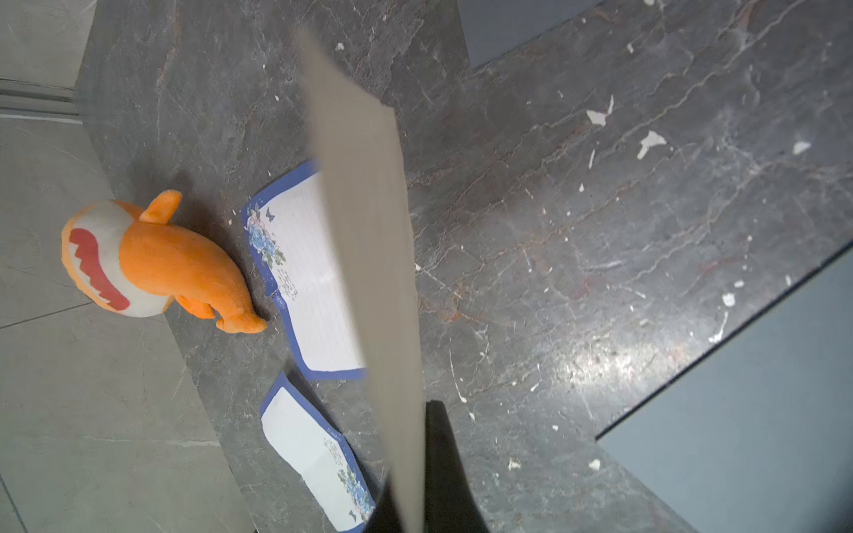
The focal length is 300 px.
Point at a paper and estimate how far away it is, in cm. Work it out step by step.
Location: (285, 219)
Edges: (276, 180), (324, 378)
Span in the image = √((324 - 276)² + (378 - 180)²) = 204 px
Real span ≈ 17.2 cm
Distance from the camera = focal length · real span / span in the image = 300 · 17.2 / 204 = 25.3 cm
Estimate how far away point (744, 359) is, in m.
0.130
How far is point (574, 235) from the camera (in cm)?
15.1
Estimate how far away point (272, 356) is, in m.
0.319
